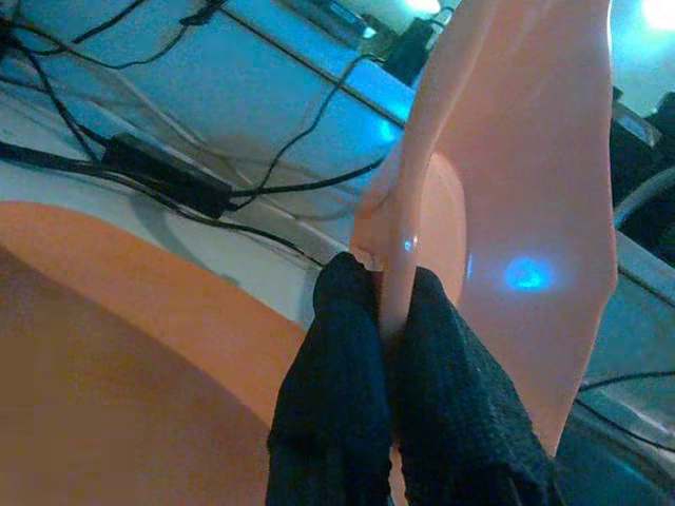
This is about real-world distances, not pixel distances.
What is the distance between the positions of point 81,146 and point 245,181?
0.162m

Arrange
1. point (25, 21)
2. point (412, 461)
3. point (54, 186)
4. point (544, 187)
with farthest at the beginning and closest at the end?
point (25, 21) > point (54, 186) > point (544, 187) > point (412, 461)

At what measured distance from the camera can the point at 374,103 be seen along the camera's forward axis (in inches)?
18.37

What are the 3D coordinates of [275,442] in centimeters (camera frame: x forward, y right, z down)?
(6.3, -0.9, 2.7)

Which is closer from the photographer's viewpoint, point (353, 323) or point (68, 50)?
point (353, 323)

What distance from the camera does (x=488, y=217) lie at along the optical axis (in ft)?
0.650

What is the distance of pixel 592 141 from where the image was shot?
7.42 inches

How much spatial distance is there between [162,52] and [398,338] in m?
0.477

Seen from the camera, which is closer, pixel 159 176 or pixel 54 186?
pixel 54 186

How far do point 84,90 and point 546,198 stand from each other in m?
0.463

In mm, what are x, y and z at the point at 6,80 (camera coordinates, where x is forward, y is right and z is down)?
(408, -322, -172)

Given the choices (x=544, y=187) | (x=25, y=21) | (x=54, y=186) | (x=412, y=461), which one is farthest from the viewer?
(x=25, y=21)

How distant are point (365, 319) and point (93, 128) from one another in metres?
0.473

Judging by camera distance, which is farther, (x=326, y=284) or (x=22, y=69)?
(x=22, y=69)

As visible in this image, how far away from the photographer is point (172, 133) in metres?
0.467

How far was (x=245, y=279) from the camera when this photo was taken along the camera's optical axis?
371 mm

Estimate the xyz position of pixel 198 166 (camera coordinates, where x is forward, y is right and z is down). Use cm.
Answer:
(47.4, -15.8, -10.2)

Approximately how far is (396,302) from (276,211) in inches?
17.48

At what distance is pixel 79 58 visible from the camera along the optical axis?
43.0 centimetres

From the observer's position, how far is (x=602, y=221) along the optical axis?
199 mm

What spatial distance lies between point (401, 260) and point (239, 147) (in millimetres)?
441

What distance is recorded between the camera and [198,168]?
47.2cm

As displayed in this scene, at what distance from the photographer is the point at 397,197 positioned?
7.1 centimetres
